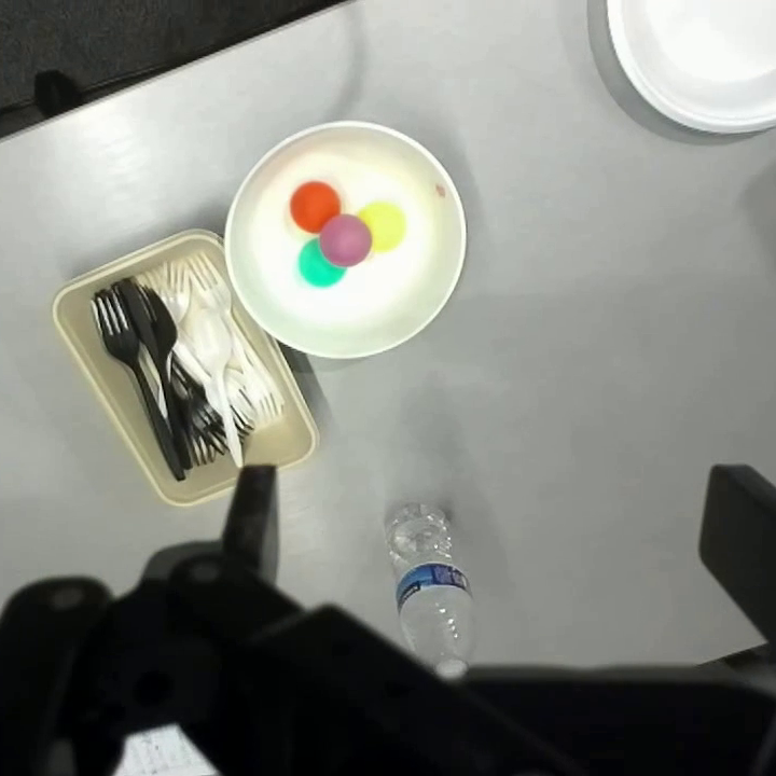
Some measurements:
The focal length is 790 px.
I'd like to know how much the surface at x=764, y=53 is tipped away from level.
5 degrees.
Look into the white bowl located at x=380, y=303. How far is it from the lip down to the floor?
2 inches.
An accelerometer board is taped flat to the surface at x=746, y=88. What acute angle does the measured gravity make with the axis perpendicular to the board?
33 degrees.
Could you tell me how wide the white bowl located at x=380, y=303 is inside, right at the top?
7 inches.
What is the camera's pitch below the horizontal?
64 degrees.
